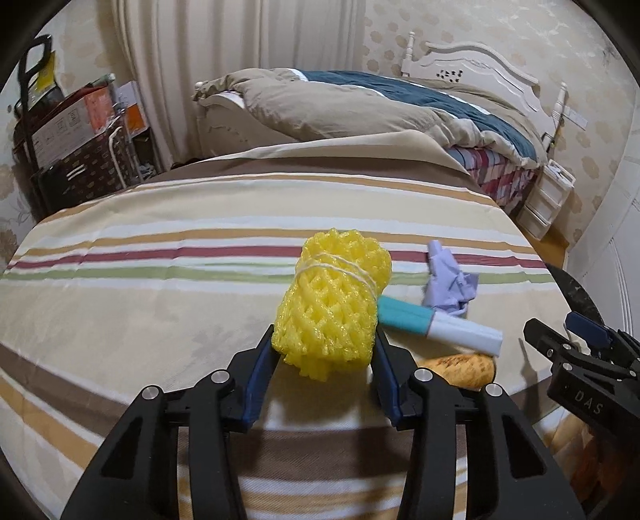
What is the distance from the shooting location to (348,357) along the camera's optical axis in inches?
3.33

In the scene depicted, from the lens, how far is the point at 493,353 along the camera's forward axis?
0.343ft

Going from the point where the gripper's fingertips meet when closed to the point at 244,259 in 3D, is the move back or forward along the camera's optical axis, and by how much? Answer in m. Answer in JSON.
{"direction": "forward", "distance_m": 0.042}

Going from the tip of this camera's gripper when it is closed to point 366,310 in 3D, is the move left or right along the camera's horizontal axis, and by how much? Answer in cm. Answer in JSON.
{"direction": "right", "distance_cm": 1.8}

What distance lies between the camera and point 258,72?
0.721 m

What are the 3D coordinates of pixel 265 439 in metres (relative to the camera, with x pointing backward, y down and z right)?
(-0.097, 0.084, -0.028)

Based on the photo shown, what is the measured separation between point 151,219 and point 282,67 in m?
1.995

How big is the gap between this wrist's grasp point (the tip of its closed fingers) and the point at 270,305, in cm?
3.9

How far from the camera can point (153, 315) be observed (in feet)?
0.445

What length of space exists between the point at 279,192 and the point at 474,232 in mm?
200

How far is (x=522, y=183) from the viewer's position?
1050 mm

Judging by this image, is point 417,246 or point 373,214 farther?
point 373,214

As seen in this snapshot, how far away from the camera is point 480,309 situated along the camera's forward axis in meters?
0.153

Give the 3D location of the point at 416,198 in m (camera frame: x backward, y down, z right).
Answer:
(-0.242, -0.075, 0.102)

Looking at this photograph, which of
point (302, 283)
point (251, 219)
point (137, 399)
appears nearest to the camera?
point (137, 399)

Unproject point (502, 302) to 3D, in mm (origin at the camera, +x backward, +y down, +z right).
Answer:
(-158, 27, 147)

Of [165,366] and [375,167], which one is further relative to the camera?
[375,167]

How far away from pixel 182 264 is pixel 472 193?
33.9 centimetres

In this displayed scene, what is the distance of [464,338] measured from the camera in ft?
0.375

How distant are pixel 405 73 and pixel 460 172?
2497 mm

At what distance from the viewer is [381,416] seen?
0.352ft

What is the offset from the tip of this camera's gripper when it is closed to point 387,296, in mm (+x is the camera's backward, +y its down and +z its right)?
(-22, -17, 42)

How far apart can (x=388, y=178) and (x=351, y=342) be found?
0.230 metres

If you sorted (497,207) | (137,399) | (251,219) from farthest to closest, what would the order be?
(497,207) > (251,219) > (137,399)

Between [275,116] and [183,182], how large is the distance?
11.75 inches

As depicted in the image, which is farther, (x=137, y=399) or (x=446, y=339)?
(x=446, y=339)

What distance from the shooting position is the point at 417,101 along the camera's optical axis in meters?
0.494
